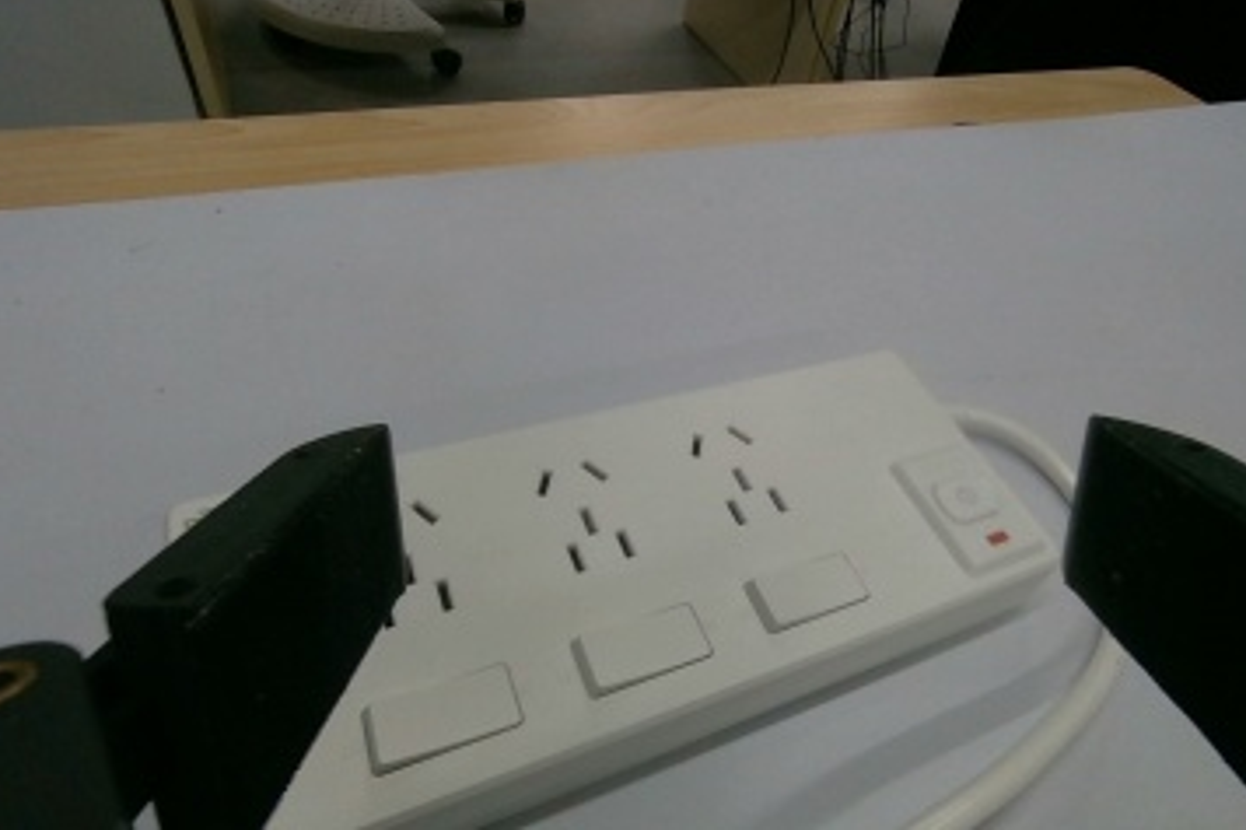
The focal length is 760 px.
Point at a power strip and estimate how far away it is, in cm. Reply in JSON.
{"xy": [694, 551], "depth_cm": 18.8}
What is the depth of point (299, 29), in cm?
149.6
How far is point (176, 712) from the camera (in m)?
0.06
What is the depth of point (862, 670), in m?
0.20
